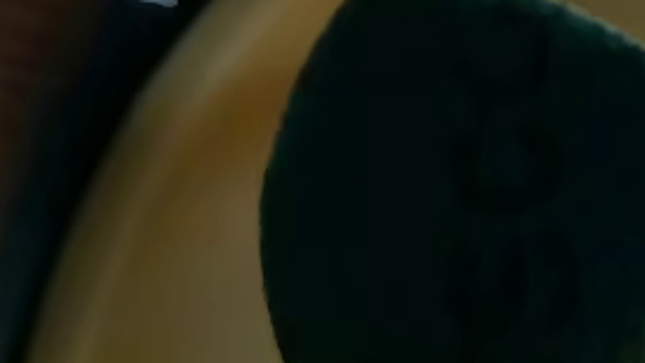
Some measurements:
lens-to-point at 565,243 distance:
6.5 centimetres
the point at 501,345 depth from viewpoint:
6.5 centimetres
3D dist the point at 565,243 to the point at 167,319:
5.9 centimetres
